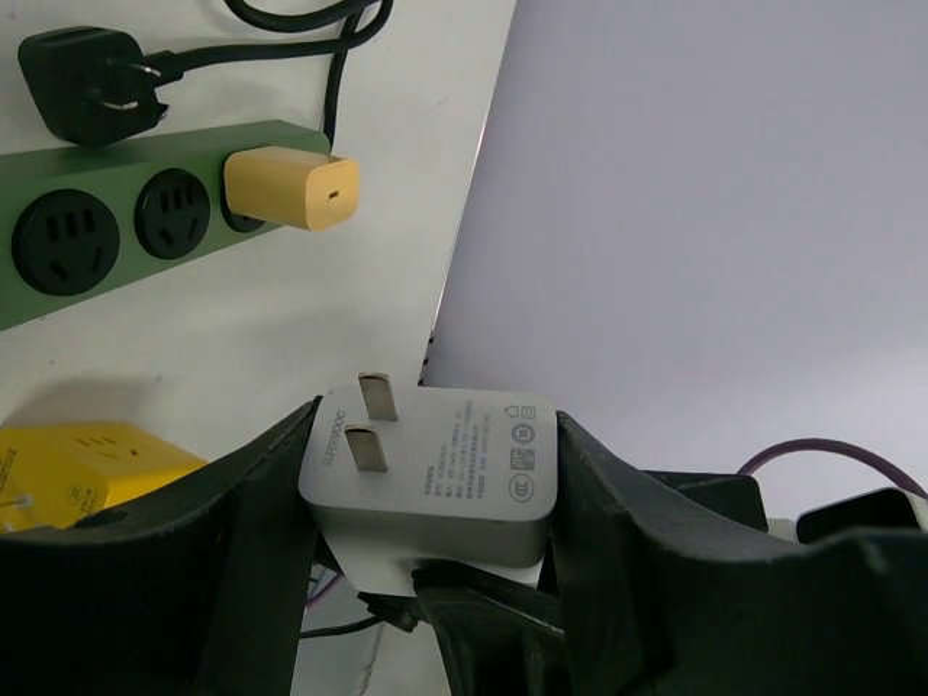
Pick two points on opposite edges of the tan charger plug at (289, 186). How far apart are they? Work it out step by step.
Actual span ≈ 5.9 cm
Edges: (223, 173), (357, 200)
Span in pixels = √((357 − 223)² + (200 − 173)²) = 137 px
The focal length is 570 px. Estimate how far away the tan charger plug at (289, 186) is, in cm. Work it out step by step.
Depth = focal length × actual span ÷ span in pixels = 570 × 5.9 ÷ 137 = 24.5 cm
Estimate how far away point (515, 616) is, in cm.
13.8
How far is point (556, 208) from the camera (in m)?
0.681
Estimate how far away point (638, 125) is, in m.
0.635
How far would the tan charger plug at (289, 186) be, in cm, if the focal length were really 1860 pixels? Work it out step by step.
Depth = focal length × actual span ÷ span in pixels = 1860 × 5.9 ÷ 137 = 80.1 cm
